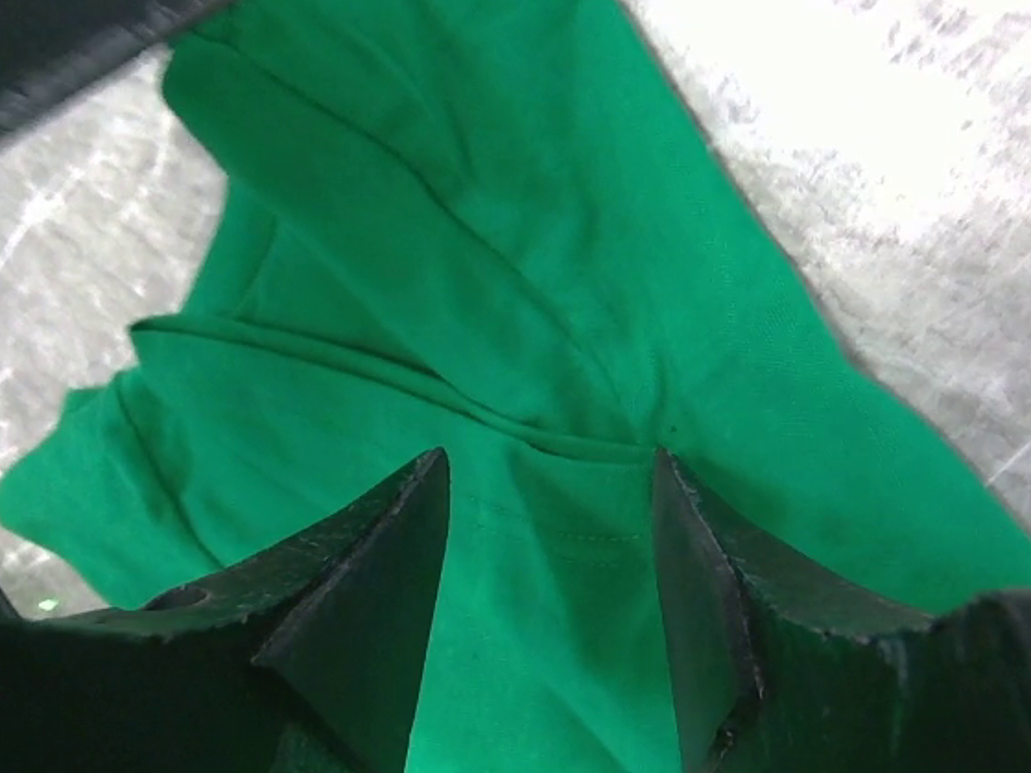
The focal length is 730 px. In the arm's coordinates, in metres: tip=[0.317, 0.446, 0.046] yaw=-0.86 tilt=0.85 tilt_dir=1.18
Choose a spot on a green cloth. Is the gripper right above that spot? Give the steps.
Green cloth: at (487, 251)
Going straight down, the gripper lands at: (571, 457)
Error right in the image ~ -0.017 m
Error up in the image ~ 0.045 m
Image right, in the arm's axes = (cos(yaw), sin(yaw)) = (cos(-0.86), sin(-0.86)) = (0.652, -0.758)
Image up, in the arm's axes = (-sin(yaw), cos(yaw)) = (0.758, 0.652)
Move = error right * image right + error up * image up = -0.017 * (0.652, -0.758) + 0.045 * (0.758, 0.652) = (0.023, 0.042) m
Target = tip + move = (0.317, 0.446) + (0.023, 0.042) = (0.340, 0.488) m
Length of the move = sqrt(0.023**2 + 0.042**2) = 0.048 m
Lined up (within 0.02 m)? 0.048 >= 0.02, so no
